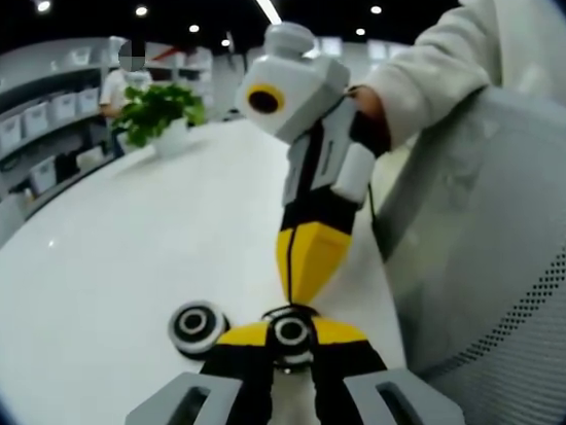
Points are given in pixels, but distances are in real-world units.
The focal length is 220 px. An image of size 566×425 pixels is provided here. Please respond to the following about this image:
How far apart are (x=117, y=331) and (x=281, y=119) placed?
22.5 cm

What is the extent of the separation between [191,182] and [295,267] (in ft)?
1.207

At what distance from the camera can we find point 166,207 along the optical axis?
0.330 m

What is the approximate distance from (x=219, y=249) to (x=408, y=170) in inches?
8.83

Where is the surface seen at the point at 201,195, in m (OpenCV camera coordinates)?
(-0.140, -0.031, 0.357)

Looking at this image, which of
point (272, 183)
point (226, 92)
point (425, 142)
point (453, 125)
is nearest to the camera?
point (453, 125)

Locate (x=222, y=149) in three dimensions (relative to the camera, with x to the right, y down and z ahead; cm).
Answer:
(-19.5, -20.4, 67.2)

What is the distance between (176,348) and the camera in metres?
0.113

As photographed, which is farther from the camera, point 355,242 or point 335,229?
point 355,242

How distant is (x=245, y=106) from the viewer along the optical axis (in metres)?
0.151

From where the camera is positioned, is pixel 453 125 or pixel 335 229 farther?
pixel 453 125

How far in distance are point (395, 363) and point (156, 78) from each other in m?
4.027

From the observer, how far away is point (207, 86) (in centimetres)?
383.3

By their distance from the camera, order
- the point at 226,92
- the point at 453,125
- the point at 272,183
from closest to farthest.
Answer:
the point at 453,125, the point at 272,183, the point at 226,92

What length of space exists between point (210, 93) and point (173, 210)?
15.364 feet

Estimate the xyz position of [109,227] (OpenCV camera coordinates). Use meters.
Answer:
(-0.297, 0.023, 0.288)

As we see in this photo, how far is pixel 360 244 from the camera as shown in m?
0.214

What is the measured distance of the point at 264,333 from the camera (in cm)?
9.2

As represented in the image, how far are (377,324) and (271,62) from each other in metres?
0.196

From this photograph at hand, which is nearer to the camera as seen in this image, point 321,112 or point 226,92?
point 321,112

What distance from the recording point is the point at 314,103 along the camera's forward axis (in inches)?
5.38

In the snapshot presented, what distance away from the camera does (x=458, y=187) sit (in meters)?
0.144

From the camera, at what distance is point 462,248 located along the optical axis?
0.124 m
